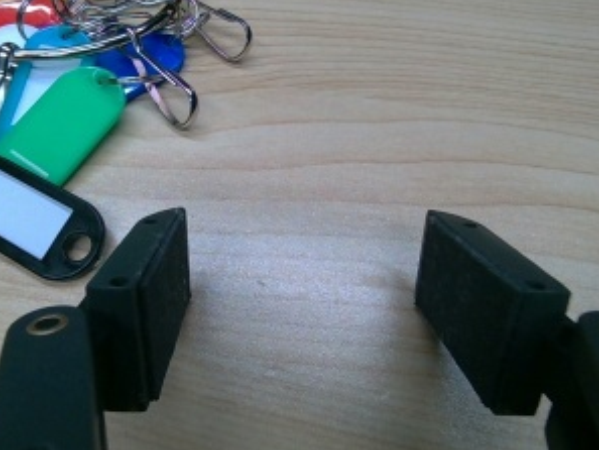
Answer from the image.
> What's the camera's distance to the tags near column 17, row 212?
~10.6 cm
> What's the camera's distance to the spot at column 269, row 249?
~11.4 cm
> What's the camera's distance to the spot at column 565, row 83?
~15.1 cm
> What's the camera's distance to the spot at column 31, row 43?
~12.6 cm
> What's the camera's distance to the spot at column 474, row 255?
~7.9 cm
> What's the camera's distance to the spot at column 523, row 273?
~7.3 cm
